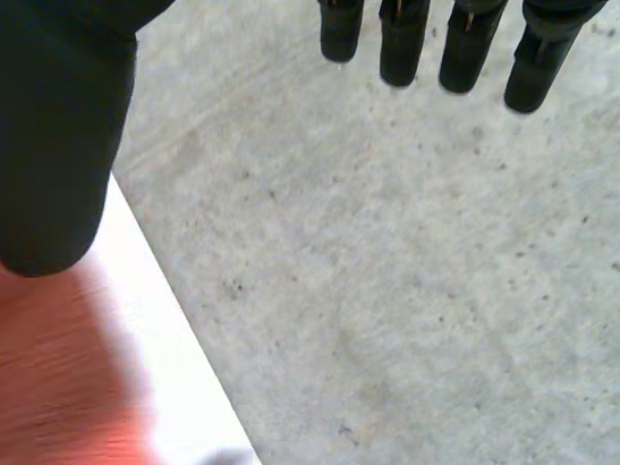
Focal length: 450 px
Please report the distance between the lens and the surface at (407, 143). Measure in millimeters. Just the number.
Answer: 500
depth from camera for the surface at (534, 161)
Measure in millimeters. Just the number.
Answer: 465
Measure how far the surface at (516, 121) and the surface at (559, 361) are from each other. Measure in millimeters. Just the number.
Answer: 254
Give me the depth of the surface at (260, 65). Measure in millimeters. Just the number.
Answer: 550
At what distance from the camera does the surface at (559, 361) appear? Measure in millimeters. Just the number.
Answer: 447
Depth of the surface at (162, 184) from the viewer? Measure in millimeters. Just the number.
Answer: 571
